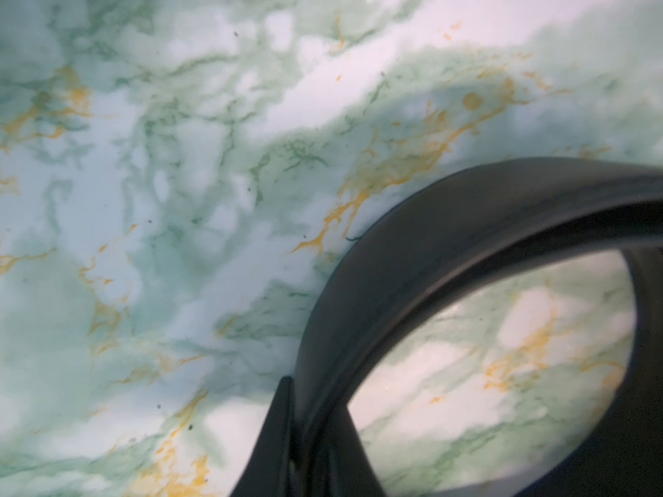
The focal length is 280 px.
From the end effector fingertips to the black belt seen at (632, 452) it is 13 cm.
